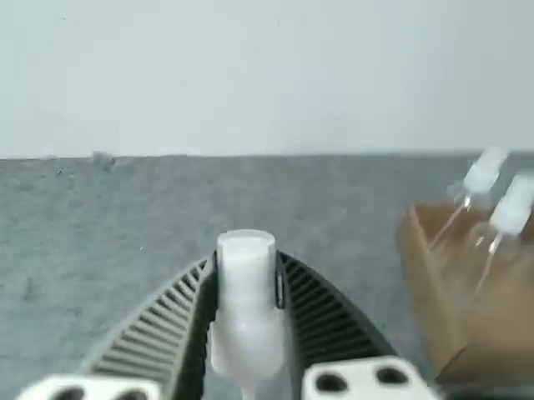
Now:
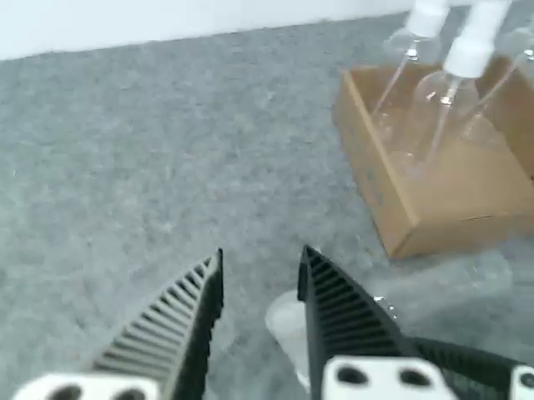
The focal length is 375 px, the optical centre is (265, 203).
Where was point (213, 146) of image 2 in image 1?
[293, 249]
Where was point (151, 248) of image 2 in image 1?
hidden
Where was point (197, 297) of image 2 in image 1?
on the gripper
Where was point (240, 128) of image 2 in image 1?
[316, 238]
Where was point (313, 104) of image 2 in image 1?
[379, 226]
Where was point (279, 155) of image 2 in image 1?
[346, 265]
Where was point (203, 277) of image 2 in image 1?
on the gripper
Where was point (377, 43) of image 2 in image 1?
[440, 181]
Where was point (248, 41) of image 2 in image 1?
[329, 167]
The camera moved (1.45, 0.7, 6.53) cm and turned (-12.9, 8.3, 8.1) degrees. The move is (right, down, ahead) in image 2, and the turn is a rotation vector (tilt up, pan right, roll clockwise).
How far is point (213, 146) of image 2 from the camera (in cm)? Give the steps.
In image 1: (293, 249)
Lens distortion: small
Corrected for the turn = (293, 249) rotated by (12.9, -8.3, -8.1) degrees = (239, 164)
Disparity in x = 239 - 213 = 26 px
Pixels from centre = 239 - 265 = -26 px
Depth = (focal length * move right - pixels from centre * move ahead) / disparity = (375 * 1.45 - (-26) * 6.53) / 26 = (543.75 - (-169.78)) / 26 = 713.53 / 26 = 27.4 cm
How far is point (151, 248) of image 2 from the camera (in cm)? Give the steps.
In image 1: hidden, so can't triangulate
Depth ≈ 24.7 cm
